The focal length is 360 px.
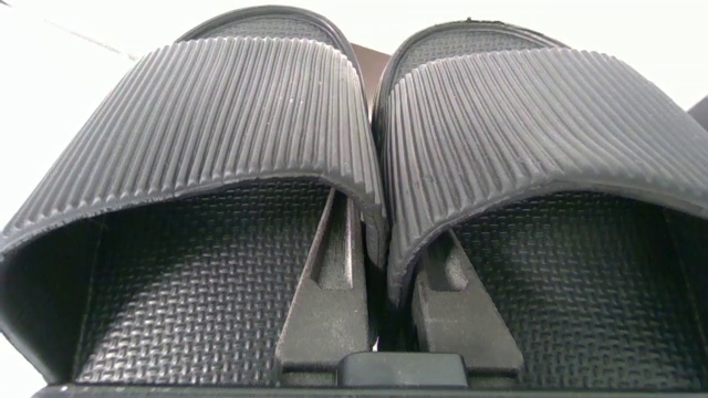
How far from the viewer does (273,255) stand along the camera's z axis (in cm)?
14.4

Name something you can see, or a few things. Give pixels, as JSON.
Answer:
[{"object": "ribbed rubber black slippers", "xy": [245, 122]}]
